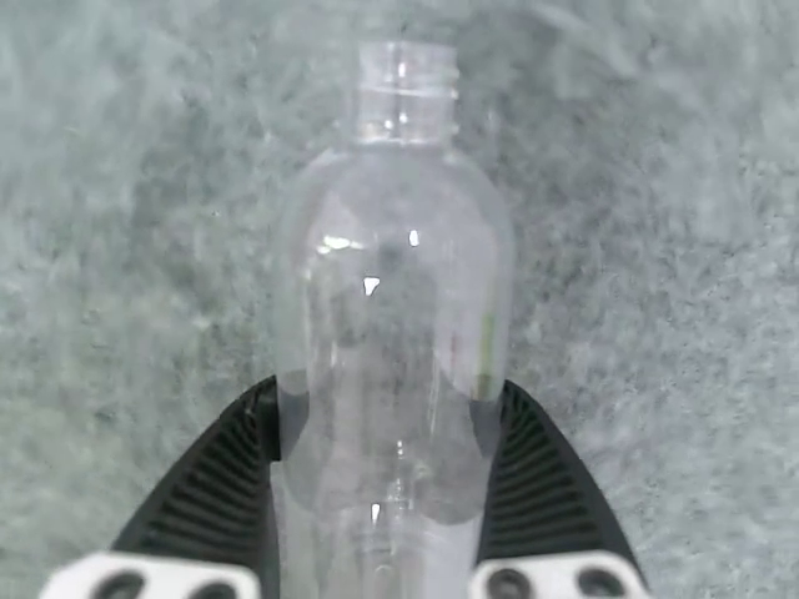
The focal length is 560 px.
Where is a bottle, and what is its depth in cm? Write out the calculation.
Location: (392, 315)
Edges: (273, 315), (508, 328)
Apparent span = √((508 - 273)² + (328 - 315)²) = 235 px
Actual span ≈ 5.6 cm
Depth = focal length × actual span / apparent span = 560 × 5.6 / 235 = 13.3 cm
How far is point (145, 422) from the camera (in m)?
0.137
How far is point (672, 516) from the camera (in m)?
0.158
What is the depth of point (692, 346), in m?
0.152
